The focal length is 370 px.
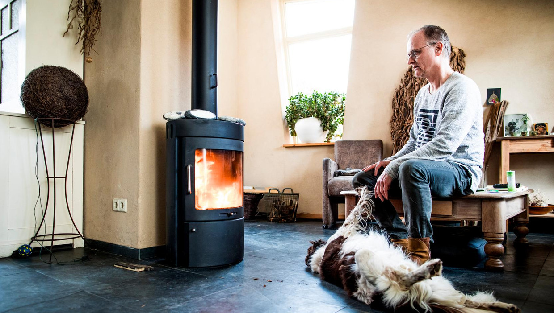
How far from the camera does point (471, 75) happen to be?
12.7 ft

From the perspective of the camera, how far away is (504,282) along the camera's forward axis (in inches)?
67.2

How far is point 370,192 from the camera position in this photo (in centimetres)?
191

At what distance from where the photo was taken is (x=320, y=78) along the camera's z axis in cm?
497

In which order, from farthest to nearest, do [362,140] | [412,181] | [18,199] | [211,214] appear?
1. [362,140]
2. [18,199]
3. [211,214]
4. [412,181]

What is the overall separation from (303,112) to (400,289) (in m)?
3.55

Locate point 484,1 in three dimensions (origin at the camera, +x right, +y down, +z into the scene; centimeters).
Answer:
(217, -163, 382)

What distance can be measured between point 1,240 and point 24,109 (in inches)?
37.5

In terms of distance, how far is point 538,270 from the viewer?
1924 mm

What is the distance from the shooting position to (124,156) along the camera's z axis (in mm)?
2377

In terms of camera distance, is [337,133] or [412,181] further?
[337,133]

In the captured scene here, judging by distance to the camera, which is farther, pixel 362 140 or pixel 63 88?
pixel 362 140

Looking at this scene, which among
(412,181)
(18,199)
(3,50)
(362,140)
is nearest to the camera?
(412,181)

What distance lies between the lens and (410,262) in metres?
1.36

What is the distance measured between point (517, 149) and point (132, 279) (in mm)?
3334

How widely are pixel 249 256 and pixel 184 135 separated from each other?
2.85 ft

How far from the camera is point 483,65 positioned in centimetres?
381

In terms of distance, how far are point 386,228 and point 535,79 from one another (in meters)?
2.85

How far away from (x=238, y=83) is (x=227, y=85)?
14.7 inches

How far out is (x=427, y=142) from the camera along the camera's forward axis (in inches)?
76.2

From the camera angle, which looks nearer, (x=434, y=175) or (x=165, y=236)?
(x=434, y=175)

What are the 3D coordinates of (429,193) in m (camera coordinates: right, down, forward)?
(0.71, 0.17, 1.71)

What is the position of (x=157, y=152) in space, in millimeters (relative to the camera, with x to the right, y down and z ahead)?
(-780, -25, 2385)
